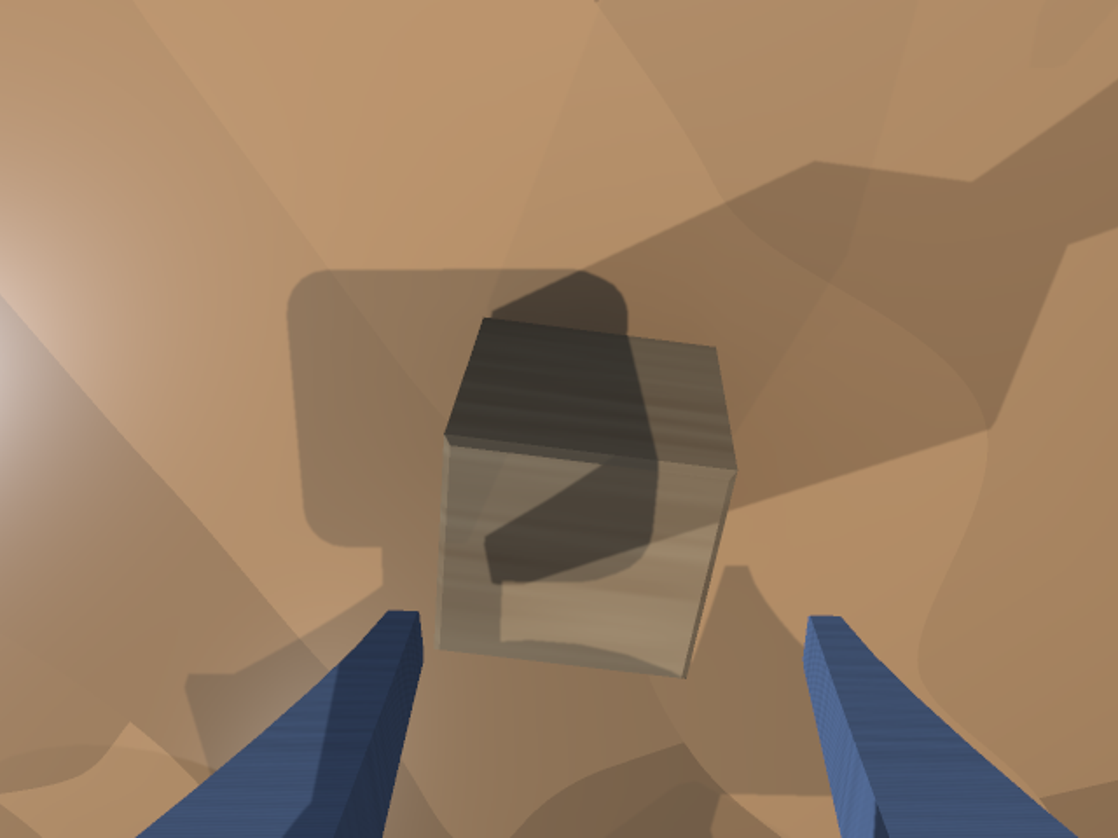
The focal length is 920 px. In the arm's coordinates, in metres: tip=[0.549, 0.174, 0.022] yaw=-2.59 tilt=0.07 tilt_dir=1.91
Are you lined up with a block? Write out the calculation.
Block: pixel (582, 498)
Where the gripper would land: (613, 595)
Offset right in the image ≈ -0.004 m
Offset up in the image ≈ 0.017 m
Image right, in the arm's axes = (cos(yaw), sin(yaw)) = (cos(-2.59), sin(-2.59)) = (-0.852, -0.524)
Image up, in the arm's axes = (-sin(yaw), cos(yaw)) = (0.524, -0.852)
Move = offset right × image right + offset up × image up = -0.004 × (-0.852, -0.524) + 0.017 × (0.524, -0.852) = (0.012, -0.012) m
Target = tip + move = (0.549, 0.174) + (0.012, -0.012) = (0.561, 0.162) m
Length of the move = √(0.012² + (-0.012)²) = 0.017 m
Lined up (within 0.02 m)? 0.017 < 0.02, so yes
